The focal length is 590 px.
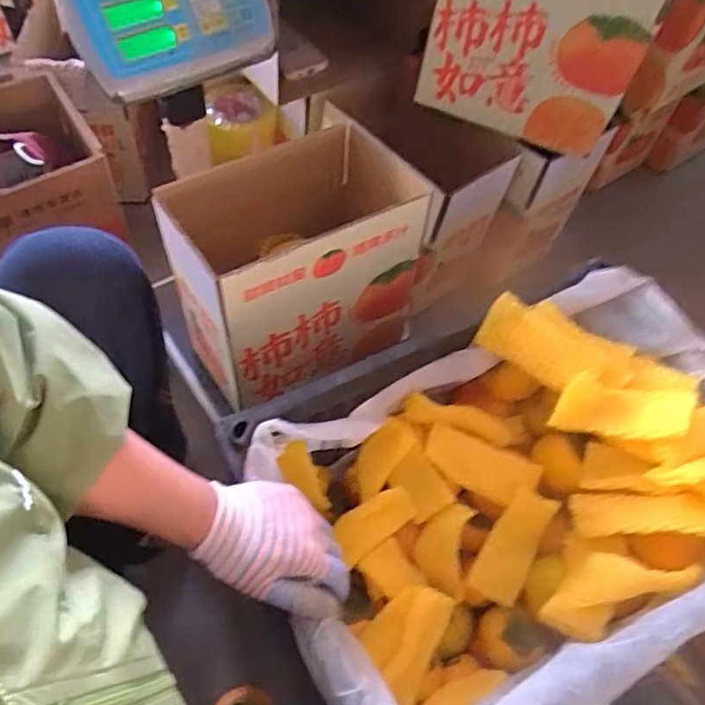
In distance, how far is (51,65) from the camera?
827 mm

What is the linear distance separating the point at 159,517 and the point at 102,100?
2.305ft

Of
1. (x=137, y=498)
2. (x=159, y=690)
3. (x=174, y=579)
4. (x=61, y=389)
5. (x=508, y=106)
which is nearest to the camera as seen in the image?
(x=159, y=690)

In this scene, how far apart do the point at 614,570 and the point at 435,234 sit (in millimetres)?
519

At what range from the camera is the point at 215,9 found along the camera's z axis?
720 millimetres

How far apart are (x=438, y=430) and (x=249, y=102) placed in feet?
2.04

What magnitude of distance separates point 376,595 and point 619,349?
354 mm

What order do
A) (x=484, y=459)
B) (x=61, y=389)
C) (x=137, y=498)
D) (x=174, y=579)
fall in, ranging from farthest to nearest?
(x=174, y=579)
(x=484, y=459)
(x=137, y=498)
(x=61, y=389)

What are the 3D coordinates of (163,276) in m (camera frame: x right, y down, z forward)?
(-0.302, -0.117, 0.925)

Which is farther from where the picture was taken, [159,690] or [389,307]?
[389,307]

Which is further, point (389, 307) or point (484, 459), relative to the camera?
point (389, 307)

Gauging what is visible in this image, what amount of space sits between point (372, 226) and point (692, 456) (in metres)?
0.38

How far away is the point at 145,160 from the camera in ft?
3.36

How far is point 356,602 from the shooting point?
60.4cm

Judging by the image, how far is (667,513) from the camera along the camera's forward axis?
575 millimetres

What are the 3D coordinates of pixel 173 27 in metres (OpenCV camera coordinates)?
(-0.210, -0.372, 0.700)

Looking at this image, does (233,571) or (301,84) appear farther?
(301,84)

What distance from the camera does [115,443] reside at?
1.237 feet

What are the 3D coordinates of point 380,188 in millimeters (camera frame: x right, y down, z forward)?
(28, -180, 690)

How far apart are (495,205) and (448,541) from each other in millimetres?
542

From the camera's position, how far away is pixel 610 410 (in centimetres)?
59.5

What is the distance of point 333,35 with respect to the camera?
0.98 meters

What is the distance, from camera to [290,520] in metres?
0.47
